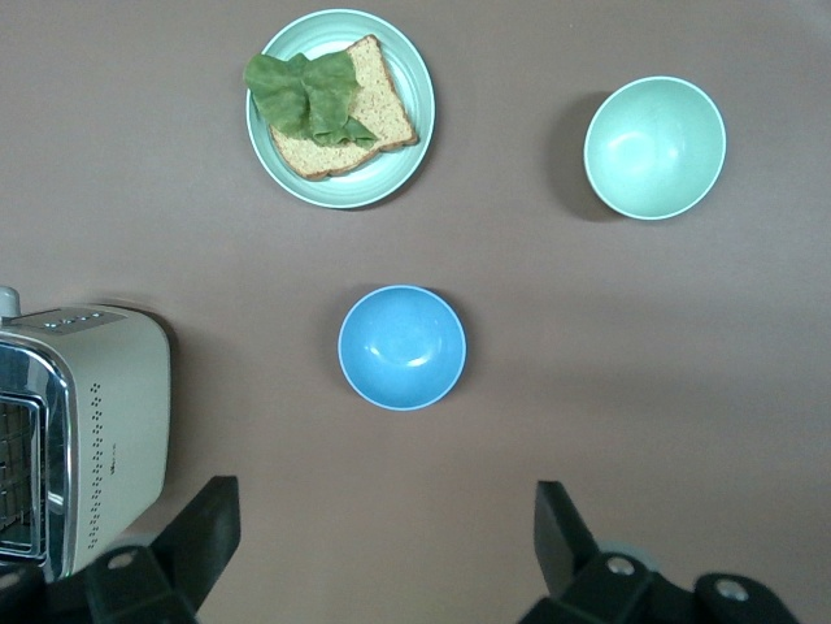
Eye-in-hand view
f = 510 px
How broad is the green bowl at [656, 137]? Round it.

5 inches

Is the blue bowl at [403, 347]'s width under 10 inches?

Yes

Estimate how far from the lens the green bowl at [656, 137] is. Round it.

21 inches

